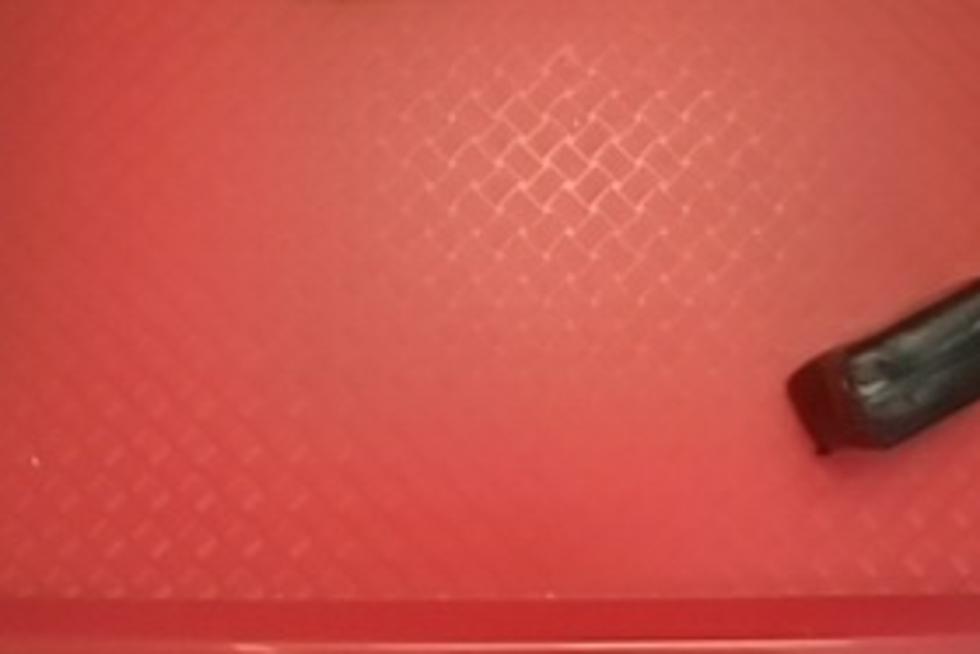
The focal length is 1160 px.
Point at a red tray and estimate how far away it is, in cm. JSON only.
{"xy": [547, 585], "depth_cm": 28.4}
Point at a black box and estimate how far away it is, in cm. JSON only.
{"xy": [925, 361], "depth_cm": 25.3}
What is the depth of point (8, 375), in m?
0.28
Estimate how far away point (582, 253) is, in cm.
28.9
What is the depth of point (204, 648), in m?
0.27
